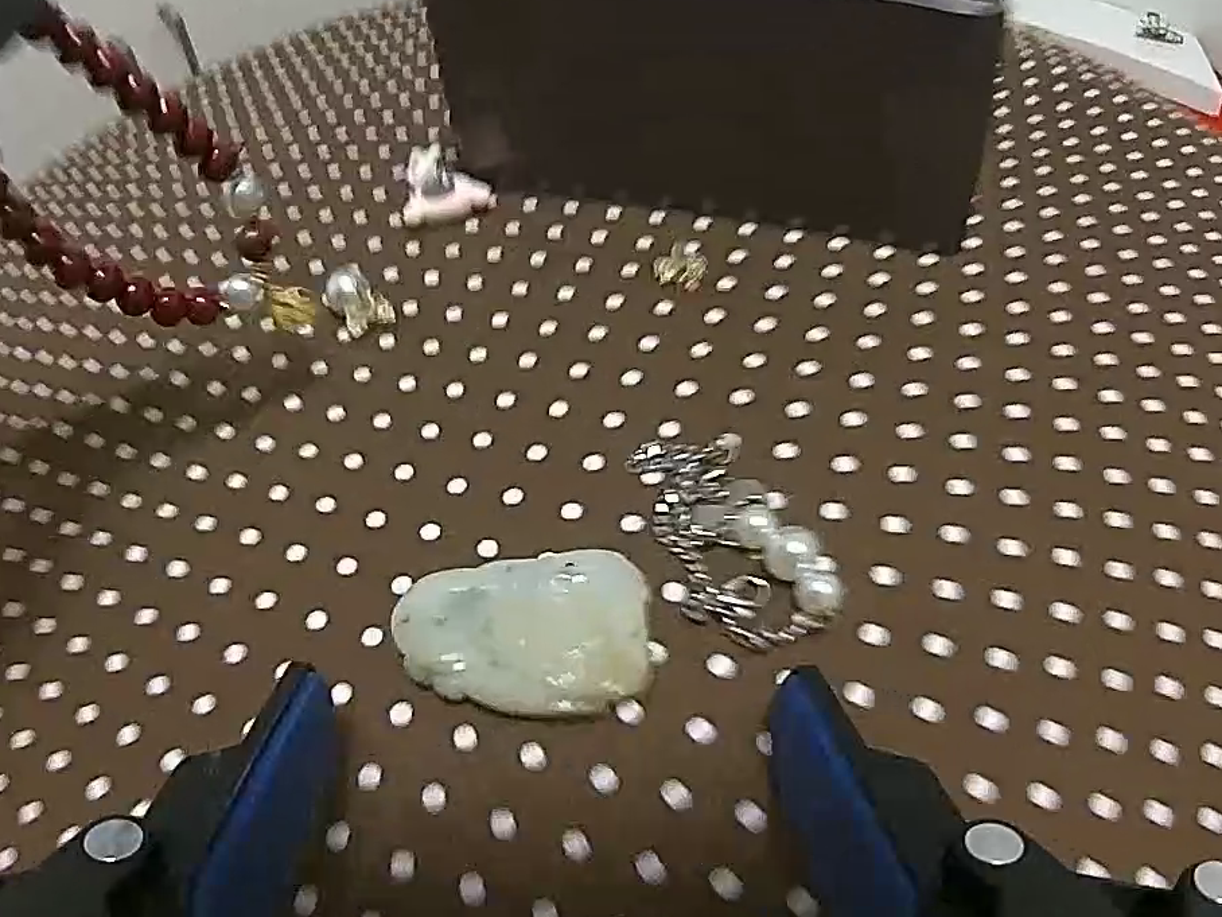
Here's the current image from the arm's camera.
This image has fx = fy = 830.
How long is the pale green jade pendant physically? Roughly 4 cm
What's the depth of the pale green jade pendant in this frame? Roughly 14 cm
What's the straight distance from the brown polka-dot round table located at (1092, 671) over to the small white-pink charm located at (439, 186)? Roughly 20 cm
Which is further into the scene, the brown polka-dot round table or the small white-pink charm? The small white-pink charm
